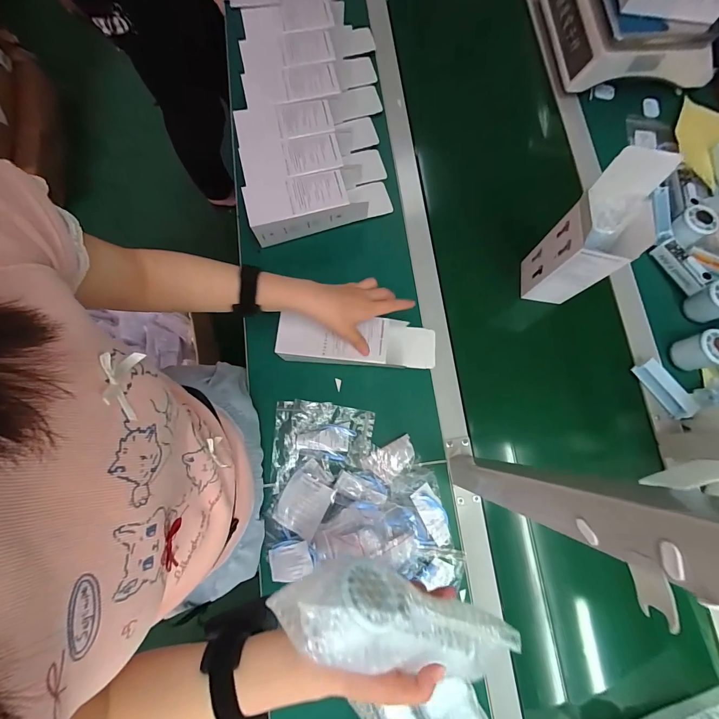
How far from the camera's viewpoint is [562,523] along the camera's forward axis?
26.3cm

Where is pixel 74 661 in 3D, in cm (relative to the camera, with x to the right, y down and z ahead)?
(-14.6, 15.5, 18.0)

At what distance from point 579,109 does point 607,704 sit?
3.404 feet

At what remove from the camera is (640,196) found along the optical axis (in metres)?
0.44

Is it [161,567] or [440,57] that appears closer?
[161,567]

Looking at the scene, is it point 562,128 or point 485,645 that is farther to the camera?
point 562,128

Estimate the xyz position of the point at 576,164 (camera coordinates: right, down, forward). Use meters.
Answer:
(0.480, -0.431, 0.775)

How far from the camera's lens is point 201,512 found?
1.078 ft

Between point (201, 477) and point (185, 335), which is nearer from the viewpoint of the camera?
point (201, 477)

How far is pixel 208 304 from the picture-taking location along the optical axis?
41.7cm

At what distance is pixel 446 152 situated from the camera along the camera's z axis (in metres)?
1.02

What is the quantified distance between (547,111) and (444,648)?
3.181 ft

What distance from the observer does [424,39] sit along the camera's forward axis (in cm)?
131.0

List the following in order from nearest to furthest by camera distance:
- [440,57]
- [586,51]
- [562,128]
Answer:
[586,51], [562,128], [440,57]

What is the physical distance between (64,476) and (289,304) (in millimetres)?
292

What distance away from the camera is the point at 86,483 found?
195 millimetres

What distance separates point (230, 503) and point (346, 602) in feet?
0.53

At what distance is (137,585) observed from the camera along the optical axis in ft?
0.71

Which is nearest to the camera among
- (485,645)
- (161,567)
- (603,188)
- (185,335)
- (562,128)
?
(161,567)

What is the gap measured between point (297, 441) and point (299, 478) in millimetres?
53

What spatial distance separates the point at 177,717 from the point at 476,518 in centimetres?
40.6

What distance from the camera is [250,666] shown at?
12.24 inches

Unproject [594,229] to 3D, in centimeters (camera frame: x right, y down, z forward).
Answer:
(30.7, -17.0, 46.0)
